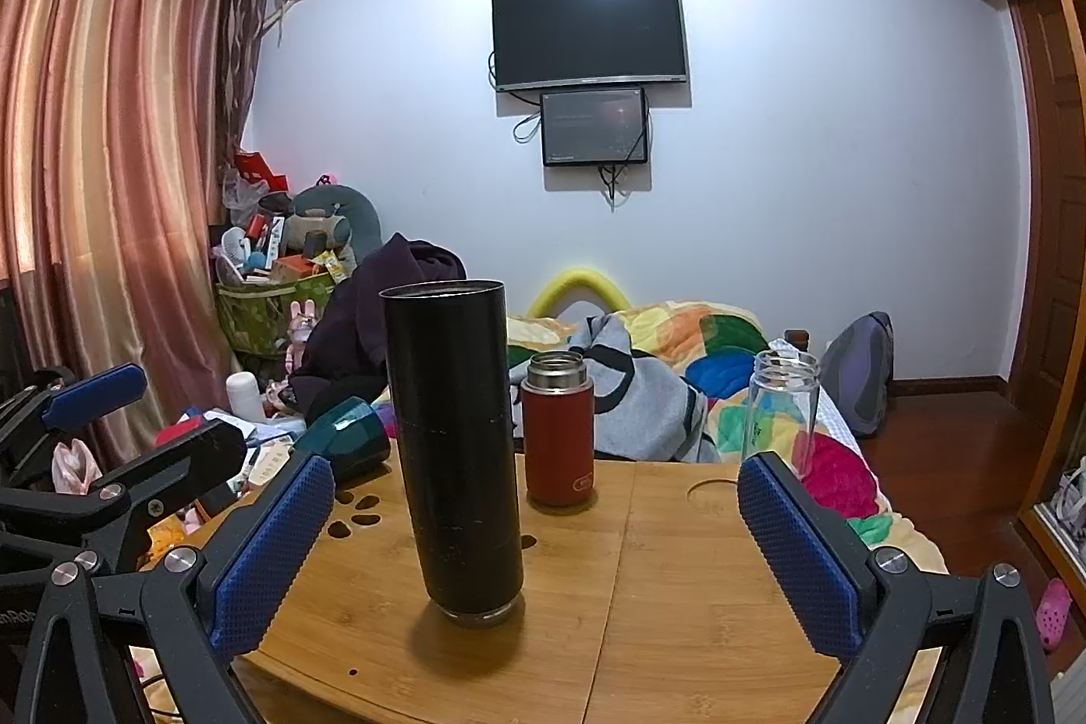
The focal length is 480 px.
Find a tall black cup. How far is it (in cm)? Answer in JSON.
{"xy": [445, 330], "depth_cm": 21.5}
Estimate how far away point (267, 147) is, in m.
2.080
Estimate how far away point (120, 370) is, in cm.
16.2
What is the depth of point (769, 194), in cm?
164.8
